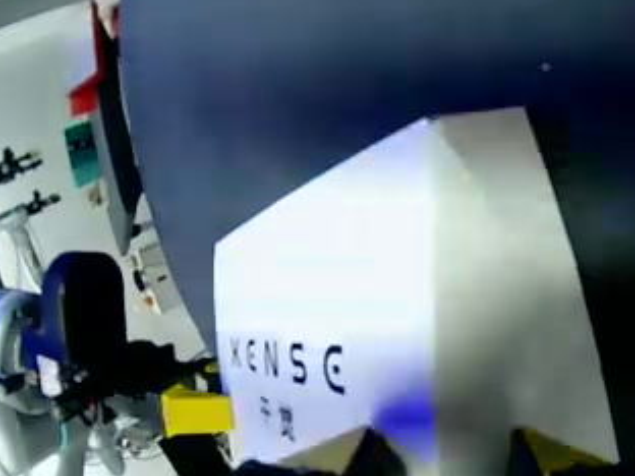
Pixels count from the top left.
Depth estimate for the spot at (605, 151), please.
Looks like 9.8 centimeters.
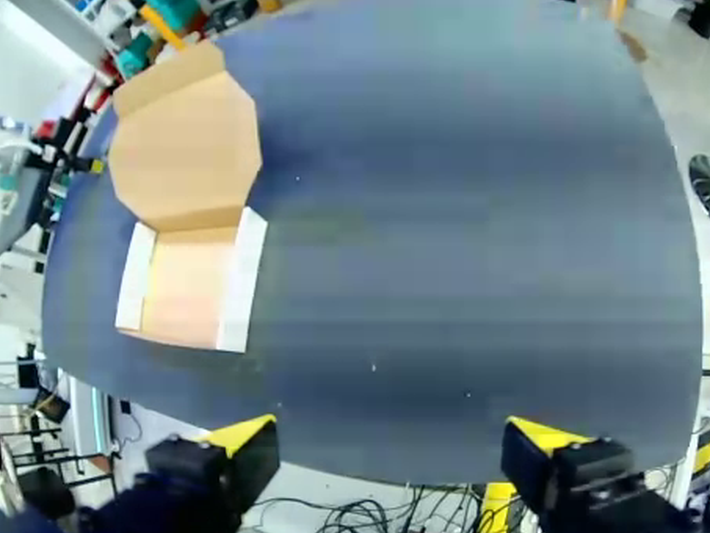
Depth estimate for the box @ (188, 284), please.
Looks like 36.7 centimeters.
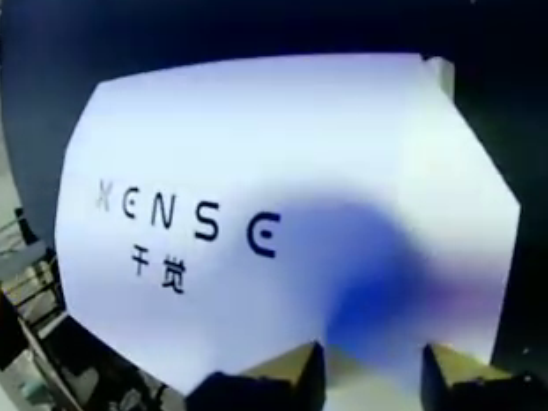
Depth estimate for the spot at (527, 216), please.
Looks like 12.6 centimeters.
